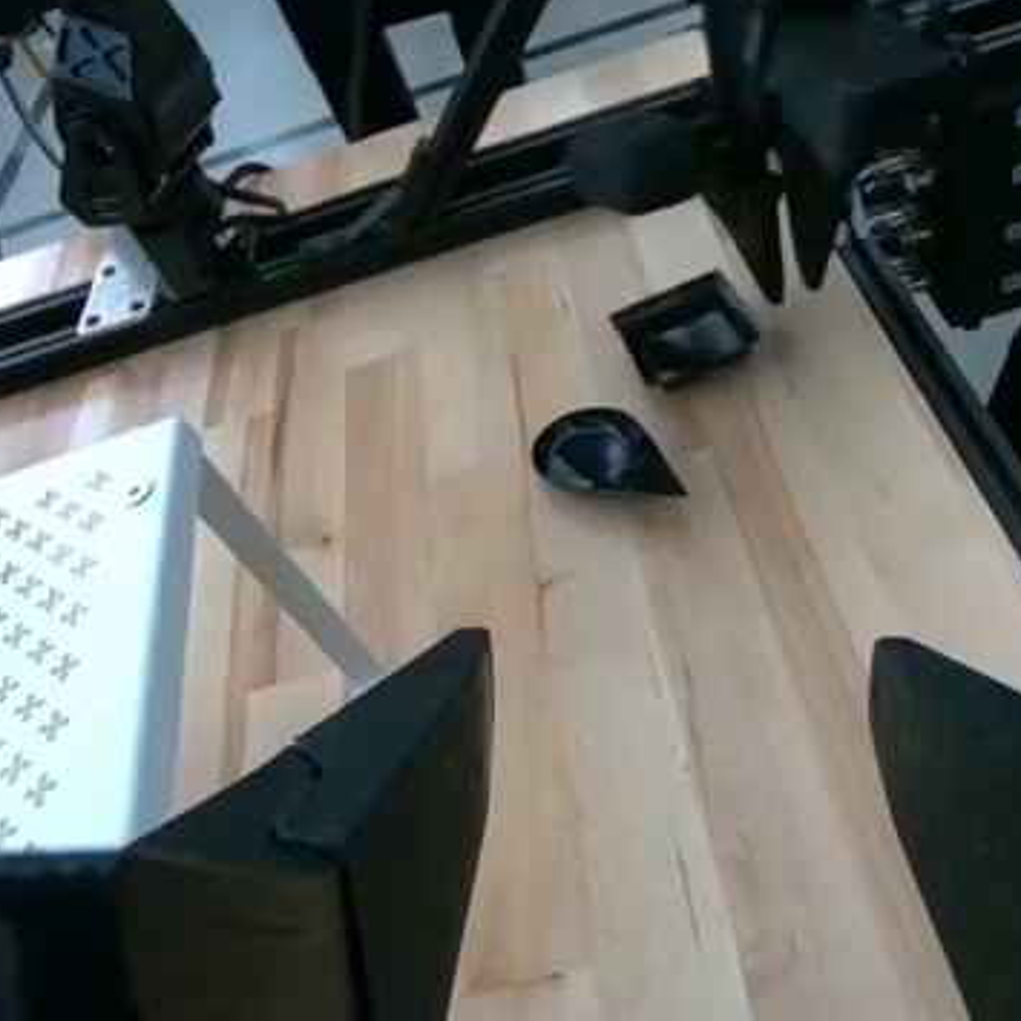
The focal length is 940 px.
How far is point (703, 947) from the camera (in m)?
0.29
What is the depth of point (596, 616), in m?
0.38
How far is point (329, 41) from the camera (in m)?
0.83
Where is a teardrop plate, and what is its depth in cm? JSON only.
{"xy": [605, 455], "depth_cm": 41.8}
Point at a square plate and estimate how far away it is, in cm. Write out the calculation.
Position in the image: (688, 335)
Edges: (632, 355), (745, 305)
Apparent size = √((745 − 632)² + (355 − 305)²) = 124 px
Actual size ≈ 6.1 cm
Depth = focal length × actual size / apparent size = 940 × 6.1 / 124 = 46.2 cm
